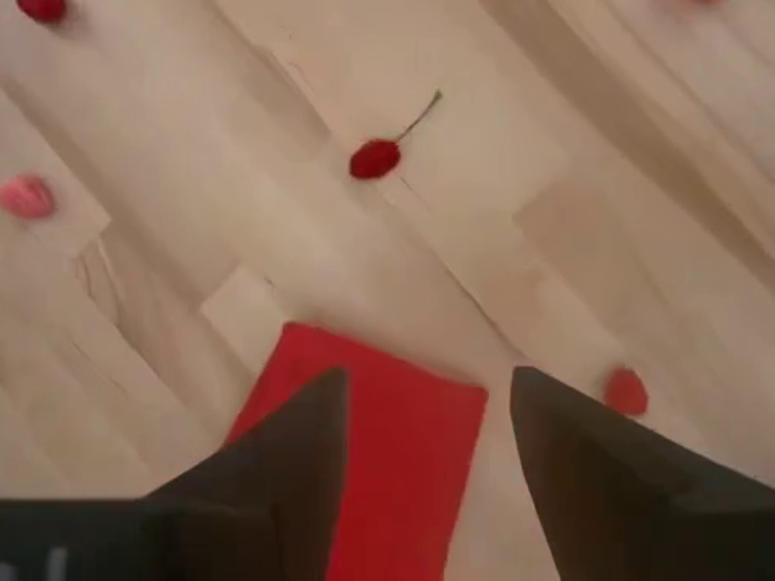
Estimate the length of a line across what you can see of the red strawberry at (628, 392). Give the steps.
True size ≈ 2.4 cm
Edges: (607, 382), (646, 401)
Apparent size = √((646 − 607)² + (401 − 382)²) = 43 px
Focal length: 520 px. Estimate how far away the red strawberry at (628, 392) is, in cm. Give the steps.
Depth = focal length × true size / apparent size = 520 × 2.4 / 43 = 29.0 cm
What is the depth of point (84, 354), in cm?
33.7
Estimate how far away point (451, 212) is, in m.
0.303
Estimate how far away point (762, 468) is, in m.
0.297
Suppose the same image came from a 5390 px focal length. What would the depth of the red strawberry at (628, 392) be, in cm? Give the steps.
Depth = focal length × true size / apparent size = 5390 × 2.4 / 43 = 300.8 cm
